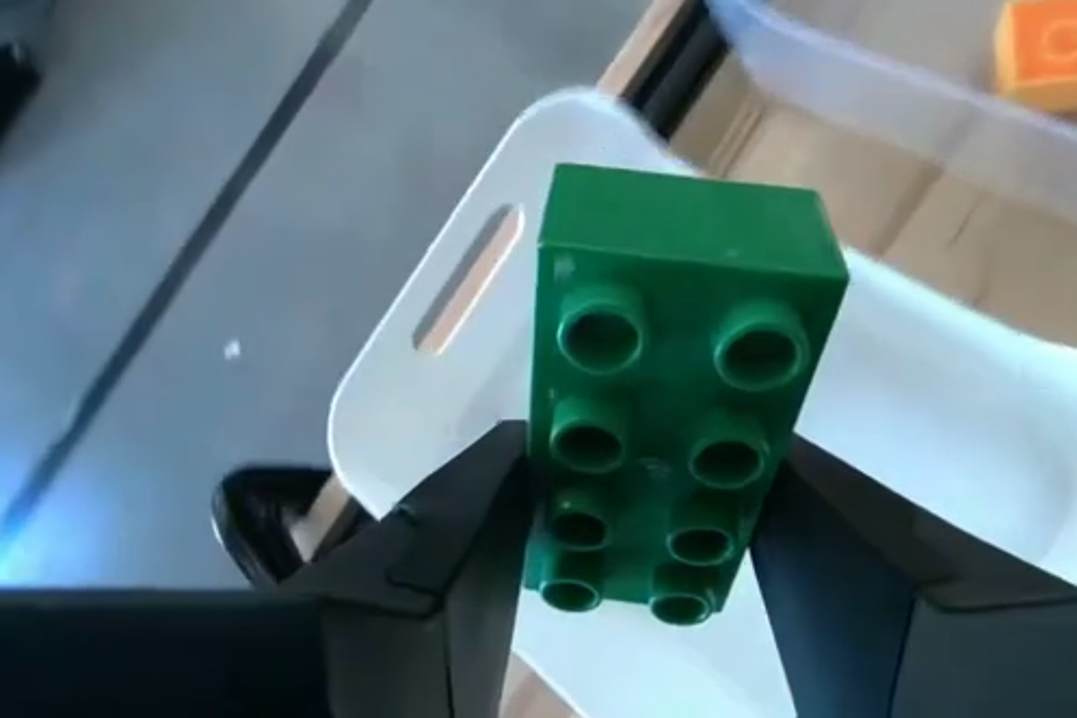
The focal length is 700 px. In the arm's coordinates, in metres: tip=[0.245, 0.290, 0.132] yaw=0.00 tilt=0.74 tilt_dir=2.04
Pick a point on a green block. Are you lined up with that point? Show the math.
Green block: at (675, 411)
Spot straight below the gripper: (640, 457)
Offset right in the picture ≈ 0.013 m
Offset up in the picture ≈ 0.002 m
Picture right, in the arm's axes = (cos(yaw), sin(yaw)) = (cos(0.00), sin(0.00)) = (1.000, 0.000)
Picture up, in the arm's axes = (-sin(yaw), cos(yaw)) = (0.000, 1.000)
Move = offset right × picture right + offset up × picture up = 0.013 × (1.000, 0.000) + 0.002 × (0.000, 1.000) = (0.013, 0.002) m
Goal = tip + move = (0.245, 0.290) + (0.013, 0.002) = (0.258, 0.292) m
Distance to move = √(0.013² + 0.002²) = 0.013 m
Lined up (within 0.02 m)? 0.013 < 0.02, so yes
